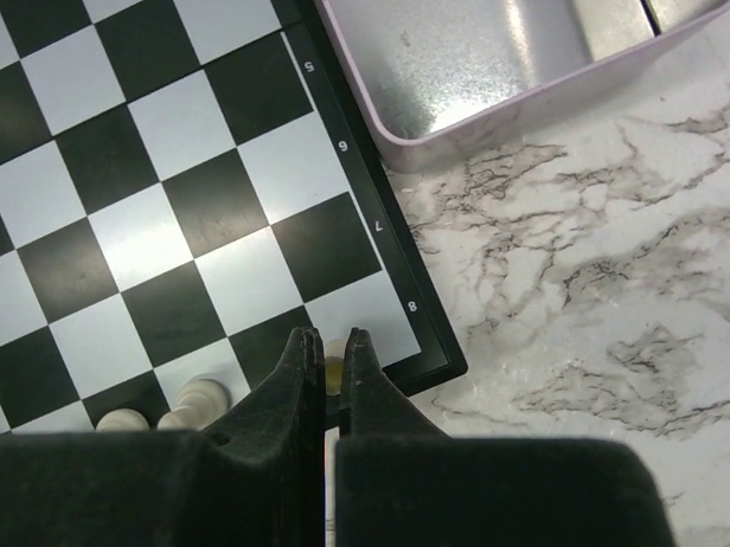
Let me know the depth of the spot at (151,46). Answer in a sentence.
The z-distance from the camera to the spot at (151,46) is 18.8 cm.

How much distance separates the camera from the spot at (651,251)? Answer in a sentence.
The distance from the camera to the spot at (651,251) is 19.7 cm.

I'm wondering how far the spot at (539,62) is from the spot at (526,387). Answer in a sentence.
distance from the spot at (526,387) to the spot at (539,62) is roughly 12.4 cm

Please give distance of the spot at (212,317) from the spot at (651,251). Answer in a sentence.
The real-world distance between the spot at (212,317) and the spot at (651,251) is approximately 16.8 cm.

Of the spot at (526,387) and the spot at (412,522), which is a longer way from the camera? Answer in a sentence.
Checking the spot at (526,387) against the spot at (412,522), the farther from the camera turns out to be the spot at (526,387).

